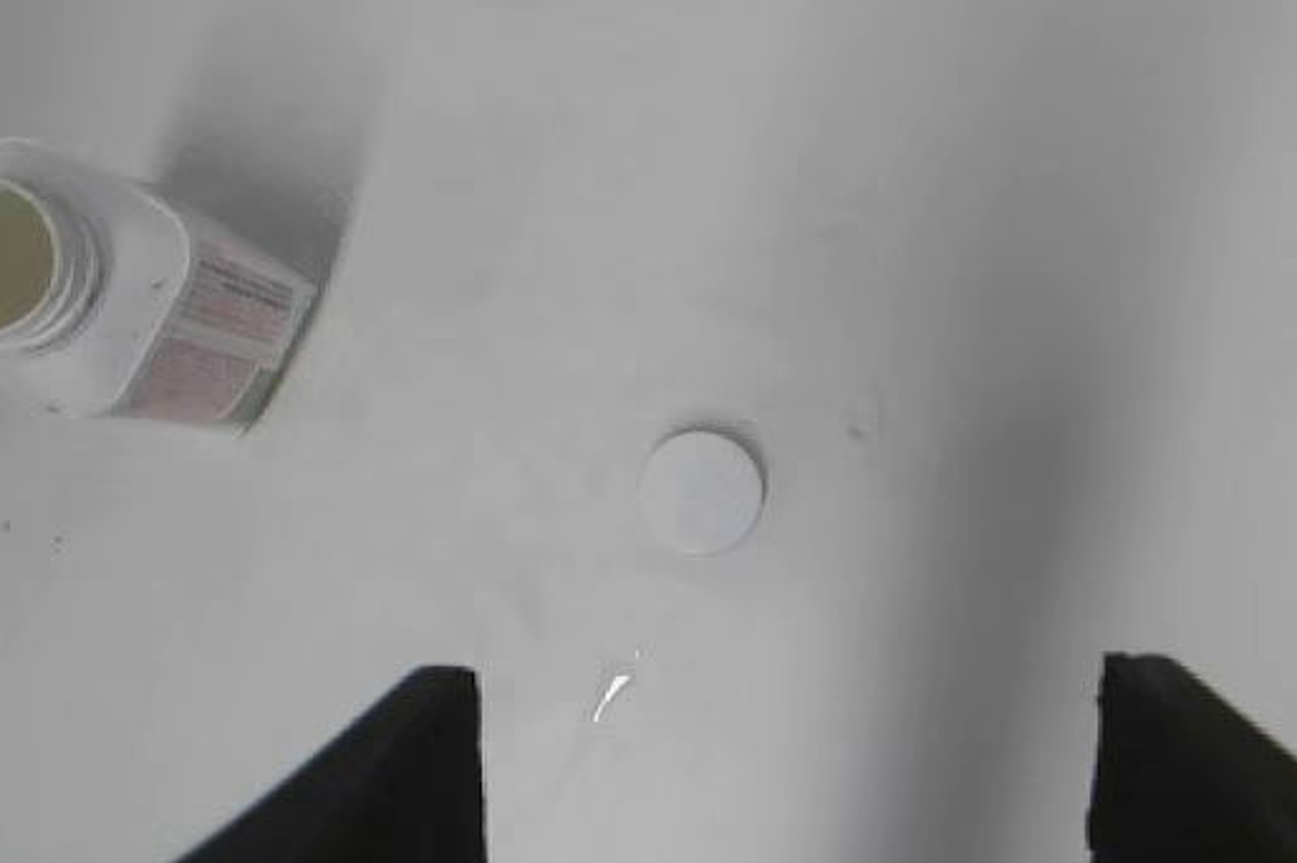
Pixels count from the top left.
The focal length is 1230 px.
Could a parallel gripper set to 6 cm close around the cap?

yes

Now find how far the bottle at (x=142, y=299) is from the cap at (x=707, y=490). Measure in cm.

16.4 cm

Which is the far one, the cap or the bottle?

the cap

